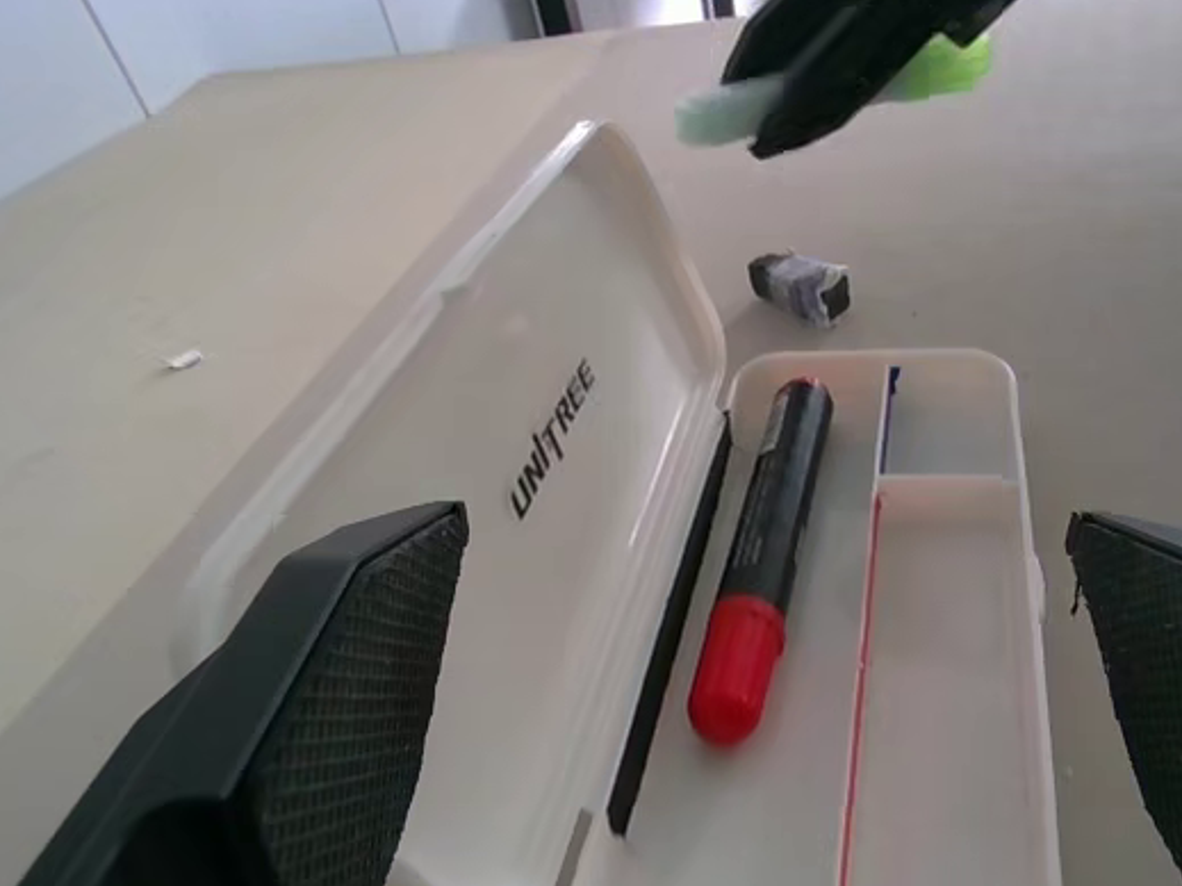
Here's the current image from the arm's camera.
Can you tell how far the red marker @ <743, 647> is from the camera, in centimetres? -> 19.9 cm
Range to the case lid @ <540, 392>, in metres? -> 0.198 m
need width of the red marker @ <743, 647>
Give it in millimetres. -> 16 mm
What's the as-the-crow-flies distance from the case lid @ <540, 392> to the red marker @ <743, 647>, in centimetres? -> 7.2 cm
